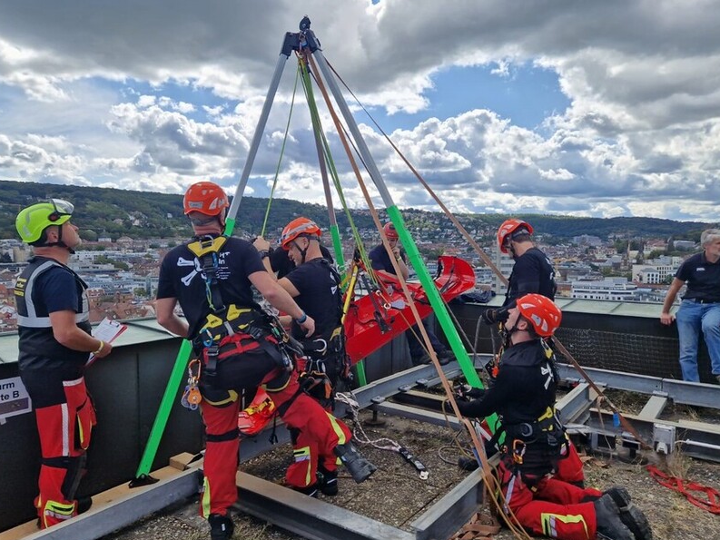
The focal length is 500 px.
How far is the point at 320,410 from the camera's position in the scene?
3.46m

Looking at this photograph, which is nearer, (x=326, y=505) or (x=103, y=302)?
(x=326, y=505)

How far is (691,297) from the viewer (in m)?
5.74

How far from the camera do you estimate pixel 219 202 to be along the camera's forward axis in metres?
3.24

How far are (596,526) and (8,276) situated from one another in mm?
4408

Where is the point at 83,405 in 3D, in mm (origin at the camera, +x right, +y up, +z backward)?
(-1826, -892, -3314)

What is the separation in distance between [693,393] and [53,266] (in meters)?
6.05

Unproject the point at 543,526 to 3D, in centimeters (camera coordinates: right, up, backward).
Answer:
(112, -157, -307)

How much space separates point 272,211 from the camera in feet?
19.6

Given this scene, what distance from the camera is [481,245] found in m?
5.52

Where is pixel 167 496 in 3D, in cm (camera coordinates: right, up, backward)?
(-131, -155, -343)

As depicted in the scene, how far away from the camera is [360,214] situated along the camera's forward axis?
597cm

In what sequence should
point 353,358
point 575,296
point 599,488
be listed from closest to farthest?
point 599,488, point 353,358, point 575,296

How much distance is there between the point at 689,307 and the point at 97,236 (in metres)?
7.25

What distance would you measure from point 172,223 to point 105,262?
2.79 meters

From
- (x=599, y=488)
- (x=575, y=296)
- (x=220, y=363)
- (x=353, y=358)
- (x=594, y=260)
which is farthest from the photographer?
(x=594, y=260)

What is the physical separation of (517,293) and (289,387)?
2186mm

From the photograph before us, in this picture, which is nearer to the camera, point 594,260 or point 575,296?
point 575,296

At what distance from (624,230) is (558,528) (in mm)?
13347

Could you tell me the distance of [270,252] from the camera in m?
4.73

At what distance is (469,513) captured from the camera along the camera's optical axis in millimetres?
3215

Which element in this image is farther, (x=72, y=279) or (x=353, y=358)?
(x=353, y=358)

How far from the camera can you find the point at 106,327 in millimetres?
3596
